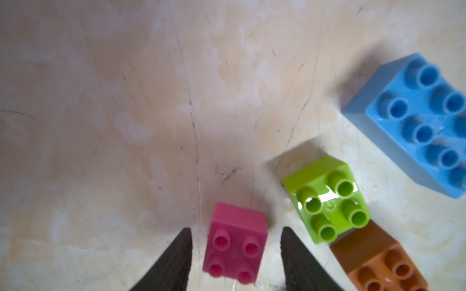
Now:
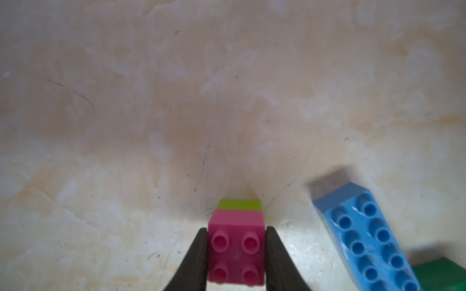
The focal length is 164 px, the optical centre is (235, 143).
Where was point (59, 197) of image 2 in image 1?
[52, 236]
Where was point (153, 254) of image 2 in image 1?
hidden
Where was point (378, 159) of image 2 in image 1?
[406, 19]
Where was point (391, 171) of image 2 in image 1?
[427, 28]
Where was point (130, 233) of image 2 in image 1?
[147, 240]
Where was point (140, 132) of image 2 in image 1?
[103, 123]
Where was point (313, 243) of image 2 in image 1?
[354, 160]
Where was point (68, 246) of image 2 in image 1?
[89, 280]
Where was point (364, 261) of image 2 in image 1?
[429, 148]
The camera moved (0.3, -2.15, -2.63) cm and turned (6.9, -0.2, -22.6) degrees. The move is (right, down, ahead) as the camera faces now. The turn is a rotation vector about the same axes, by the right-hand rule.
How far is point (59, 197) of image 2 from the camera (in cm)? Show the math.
Match in image 1: (52, 236)
Lens distortion: small, but non-square pixels can throw off triangulation
Depth by eye: about 13.8 cm
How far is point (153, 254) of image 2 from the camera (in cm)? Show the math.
Match in image 1: hidden, so can't triangulate
Depth by eye: about 13.2 cm
